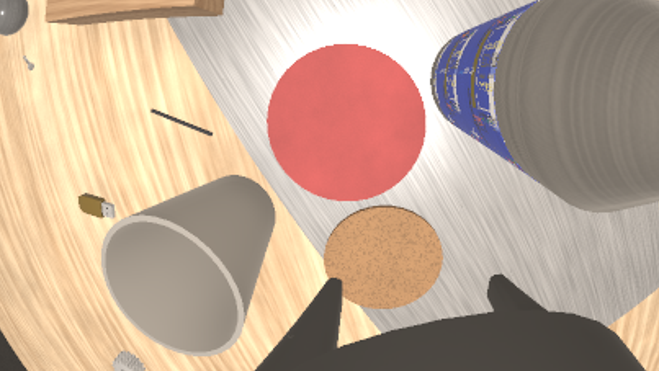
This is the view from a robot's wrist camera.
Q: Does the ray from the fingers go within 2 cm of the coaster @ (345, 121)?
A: No
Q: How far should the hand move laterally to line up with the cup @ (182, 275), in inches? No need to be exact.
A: 5 left
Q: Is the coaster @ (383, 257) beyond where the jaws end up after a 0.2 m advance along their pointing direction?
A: No
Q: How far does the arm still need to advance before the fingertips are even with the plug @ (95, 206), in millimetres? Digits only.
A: 118
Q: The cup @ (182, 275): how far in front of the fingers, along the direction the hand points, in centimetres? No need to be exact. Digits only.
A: 7
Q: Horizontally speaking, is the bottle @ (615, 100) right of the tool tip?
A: Yes
